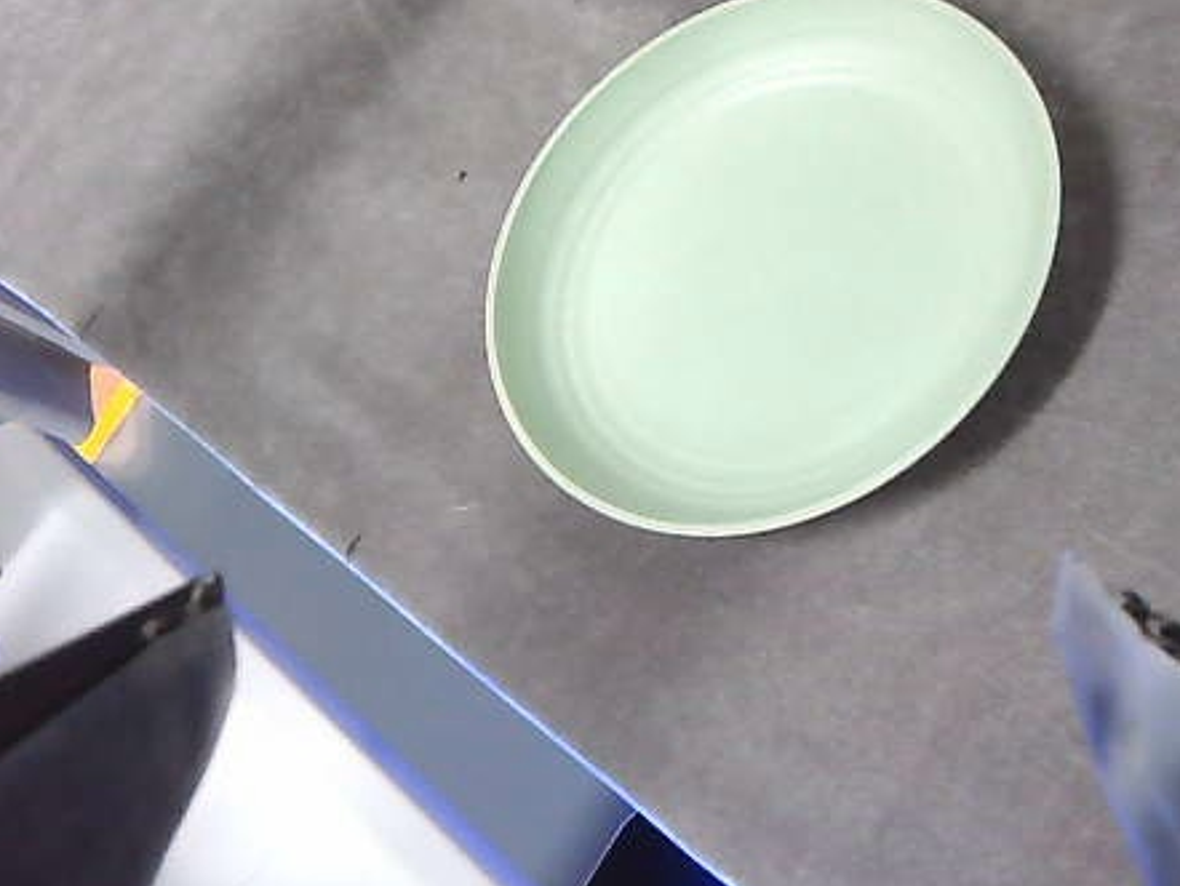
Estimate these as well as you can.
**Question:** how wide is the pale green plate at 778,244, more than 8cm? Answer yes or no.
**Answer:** Yes.

